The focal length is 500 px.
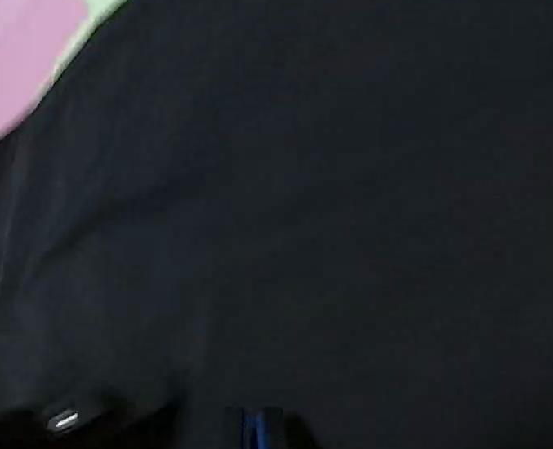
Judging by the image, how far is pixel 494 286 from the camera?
106 millimetres

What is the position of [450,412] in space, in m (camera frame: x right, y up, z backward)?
(0.040, -0.042, -0.103)

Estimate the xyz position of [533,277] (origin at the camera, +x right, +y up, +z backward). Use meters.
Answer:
(0.057, -0.010, -0.101)

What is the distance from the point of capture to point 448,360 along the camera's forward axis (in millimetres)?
107

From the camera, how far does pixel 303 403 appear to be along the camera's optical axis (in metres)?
0.122

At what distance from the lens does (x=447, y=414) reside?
104 mm

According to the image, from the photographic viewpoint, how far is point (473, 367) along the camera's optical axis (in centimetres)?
10.3

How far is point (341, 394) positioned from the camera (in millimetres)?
118

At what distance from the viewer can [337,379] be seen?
0.393 ft

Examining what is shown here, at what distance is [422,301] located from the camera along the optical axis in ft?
0.373

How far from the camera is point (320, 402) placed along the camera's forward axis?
0.395 ft
